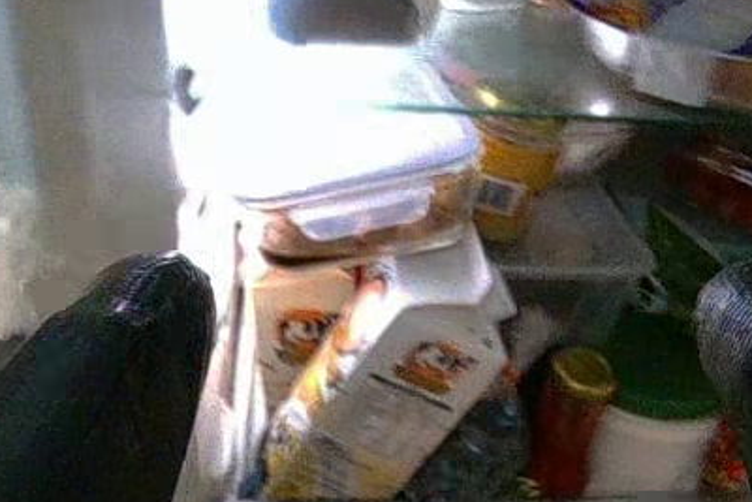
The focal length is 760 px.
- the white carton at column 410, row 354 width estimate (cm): 8.6
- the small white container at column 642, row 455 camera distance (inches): 18.4
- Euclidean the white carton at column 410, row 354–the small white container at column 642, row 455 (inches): 7.0
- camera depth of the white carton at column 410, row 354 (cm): 39.5
